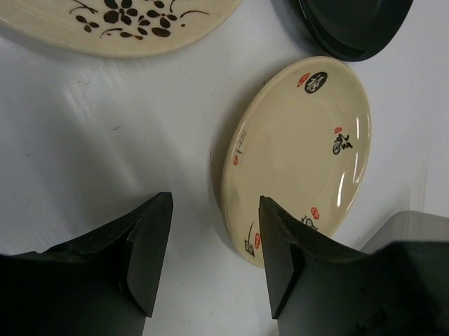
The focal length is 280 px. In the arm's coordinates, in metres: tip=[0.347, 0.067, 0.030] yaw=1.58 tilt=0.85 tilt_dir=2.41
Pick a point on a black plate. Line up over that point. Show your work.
Black plate: at (354, 24)
Going straight down, the gripper lands at: (195, 191)
Gap right in the picture ≈ 0.125 m
Gap up in the picture ≈ 0.102 m
Picture right, in the arm's axes = (cos(yaw), sin(yaw)) = (cos(1.58), sin(1.58)) = (-0.009, 1.000)
Picture up, in the arm's axes = (-sin(yaw), cos(yaw)) = (-1.000, -0.009)
Move = gap right × picture right + gap up × picture up = 0.125 × (-0.009, 1.000) + 0.102 × (-1.000, -0.009) = (-0.103, 0.124) m
Goal = tip + move = (0.347, 0.067) + (-0.103, 0.124) = (0.244, 0.191) m
Distance to move = √((-0.103)² + 0.124²) = 0.161 m
Lined up already (within 0.02 m)? 0.161 ≥ 0.02, so no
